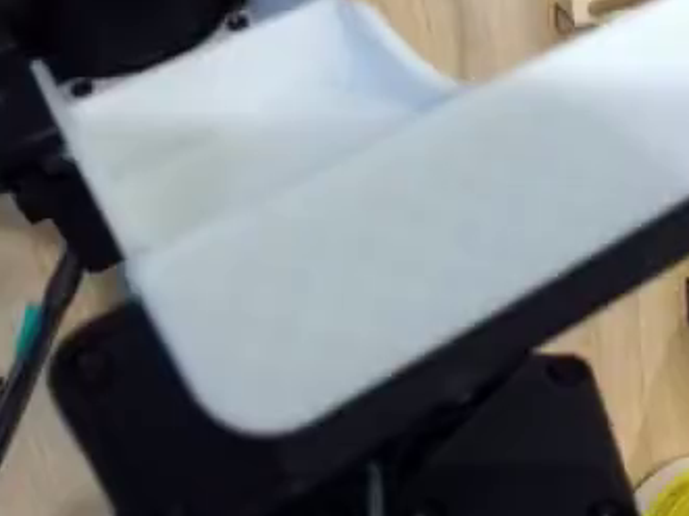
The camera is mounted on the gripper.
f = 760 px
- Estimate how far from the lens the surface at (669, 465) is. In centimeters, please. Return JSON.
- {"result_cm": 45.7}
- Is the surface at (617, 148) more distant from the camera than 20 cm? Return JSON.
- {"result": false}
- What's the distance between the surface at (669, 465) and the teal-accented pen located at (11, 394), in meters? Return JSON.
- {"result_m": 0.369}
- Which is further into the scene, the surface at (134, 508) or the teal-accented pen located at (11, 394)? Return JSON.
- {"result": "teal-accented pen located at (11, 394)"}
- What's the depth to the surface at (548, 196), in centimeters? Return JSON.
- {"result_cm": 10.6}
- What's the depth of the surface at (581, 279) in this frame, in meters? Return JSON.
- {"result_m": 0.108}
